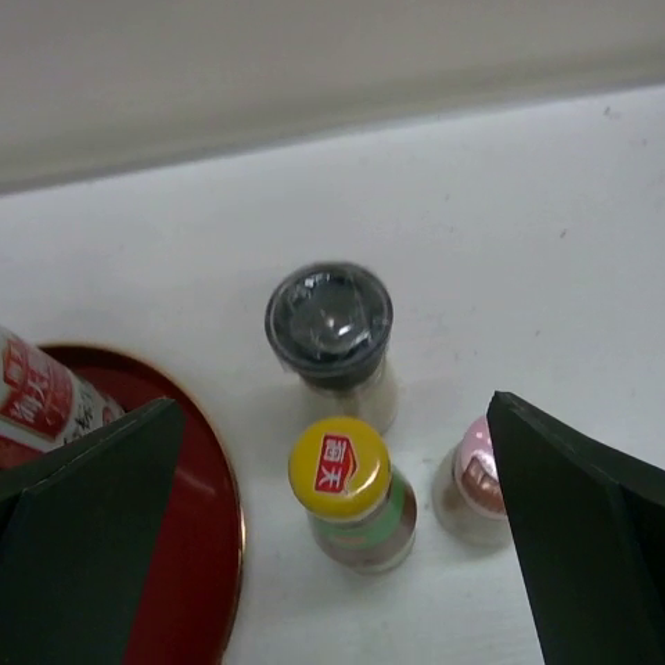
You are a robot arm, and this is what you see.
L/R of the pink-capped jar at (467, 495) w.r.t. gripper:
Right.
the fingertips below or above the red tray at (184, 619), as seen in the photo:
Above.
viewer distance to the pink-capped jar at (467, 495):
26.2 centimeters.
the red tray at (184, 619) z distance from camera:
32.7 centimeters.
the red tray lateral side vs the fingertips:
Left.
